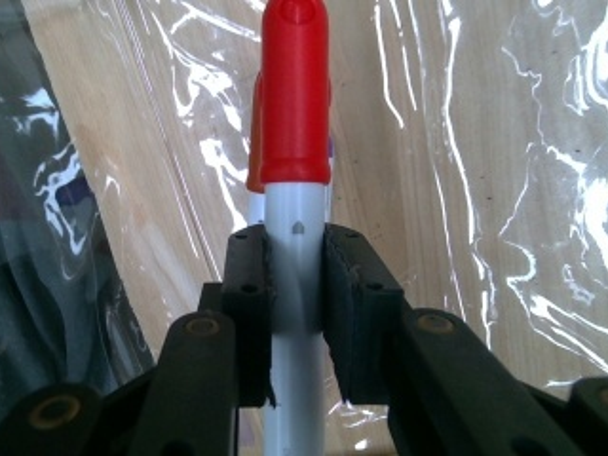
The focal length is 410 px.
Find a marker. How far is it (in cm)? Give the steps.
Position in the image: (295, 171)
Edges: (266, 227), (323, 227)
Apparent size = 323 - 266 = 57 px
Actual size ≈ 1.4 cm
Distance from the camera = focal length · actual size / apparent size = 410 · 1.4 / 57 = 10.1 cm
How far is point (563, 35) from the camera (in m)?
0.14
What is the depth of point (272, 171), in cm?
9.9
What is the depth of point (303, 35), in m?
0.09
